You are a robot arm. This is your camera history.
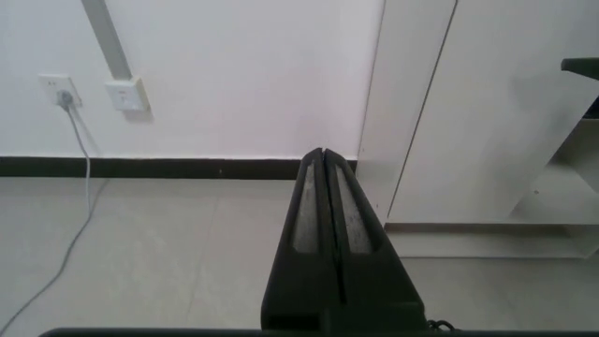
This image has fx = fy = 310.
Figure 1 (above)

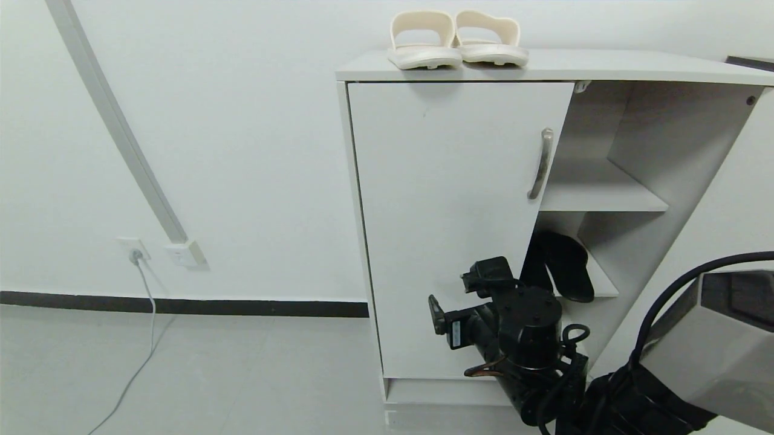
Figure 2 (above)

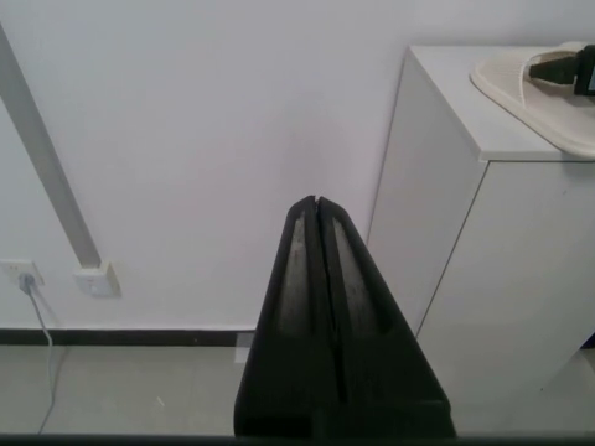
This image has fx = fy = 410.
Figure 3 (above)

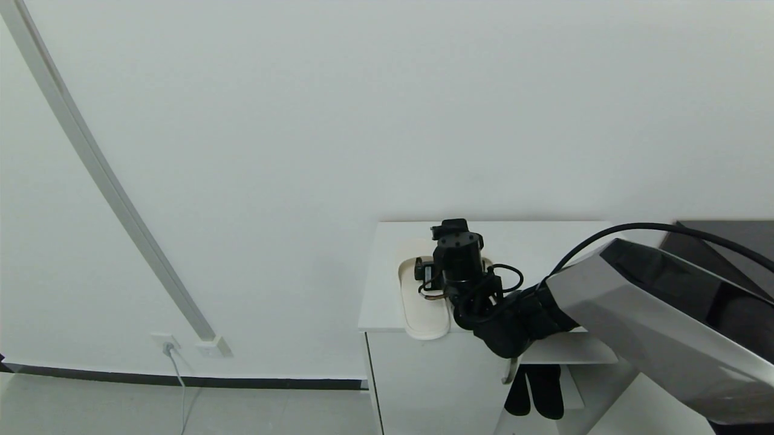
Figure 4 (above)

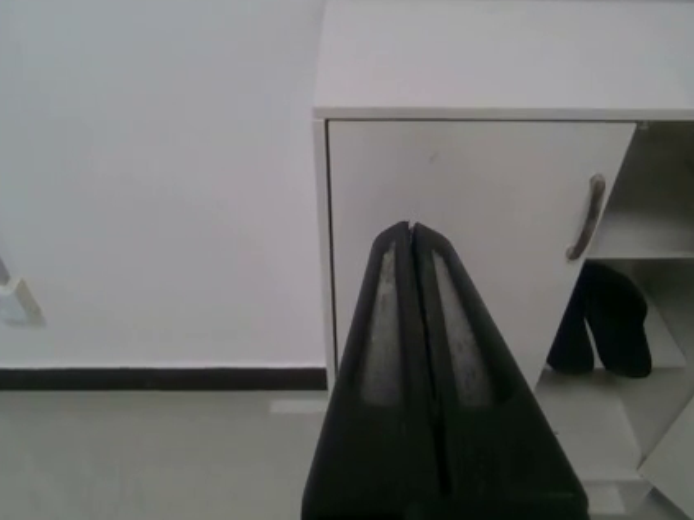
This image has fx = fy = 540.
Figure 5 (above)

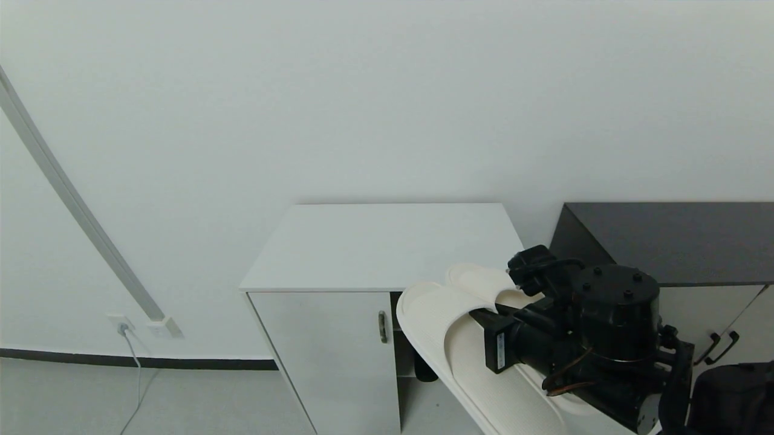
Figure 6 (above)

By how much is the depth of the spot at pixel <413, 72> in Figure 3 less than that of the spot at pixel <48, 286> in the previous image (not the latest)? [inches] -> 16.2 inches.
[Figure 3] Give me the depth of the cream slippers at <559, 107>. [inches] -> 17.0 inches.
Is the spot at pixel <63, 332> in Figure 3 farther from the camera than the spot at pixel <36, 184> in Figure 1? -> Yes.
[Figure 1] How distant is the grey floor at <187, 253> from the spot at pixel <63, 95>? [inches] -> 20.2 inches.
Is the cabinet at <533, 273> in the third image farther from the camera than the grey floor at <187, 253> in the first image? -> No.
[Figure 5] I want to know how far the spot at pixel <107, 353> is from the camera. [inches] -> 44.3 inches.
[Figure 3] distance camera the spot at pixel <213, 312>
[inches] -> 40.8 inches.
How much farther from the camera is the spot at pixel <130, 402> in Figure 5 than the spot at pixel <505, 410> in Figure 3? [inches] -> 13.1 inches.
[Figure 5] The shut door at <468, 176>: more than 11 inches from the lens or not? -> Yes.
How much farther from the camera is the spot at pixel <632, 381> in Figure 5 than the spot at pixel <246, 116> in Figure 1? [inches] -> 5.5 inches.
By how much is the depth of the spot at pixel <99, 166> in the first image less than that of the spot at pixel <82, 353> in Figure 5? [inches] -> 8.9 inches.
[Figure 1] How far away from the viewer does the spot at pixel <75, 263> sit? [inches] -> 29.3 inches.
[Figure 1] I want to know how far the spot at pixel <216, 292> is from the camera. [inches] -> 27.7 inches.
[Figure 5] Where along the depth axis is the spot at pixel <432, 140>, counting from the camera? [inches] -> 18.2 inches.
